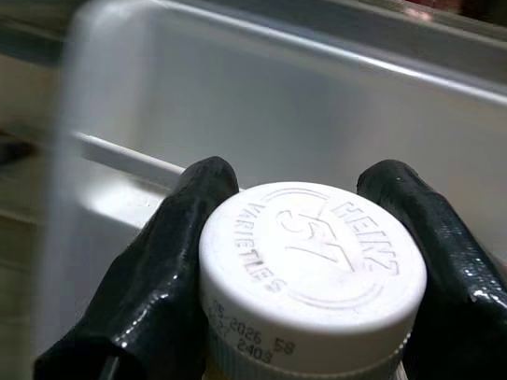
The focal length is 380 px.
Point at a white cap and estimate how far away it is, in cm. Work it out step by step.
Position in the image: (313, 275)
Opposite edges: (201, 282), (425, 282)
Apparent size = 425 - 201 = 224 px
Actual size ~ 3.5 cm
Distance = focal length * actual size / apparent size = 380 * 3.5 / 224 = 5.9 cm
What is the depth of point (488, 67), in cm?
25.0
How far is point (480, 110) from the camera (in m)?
0.249
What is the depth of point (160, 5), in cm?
27.2
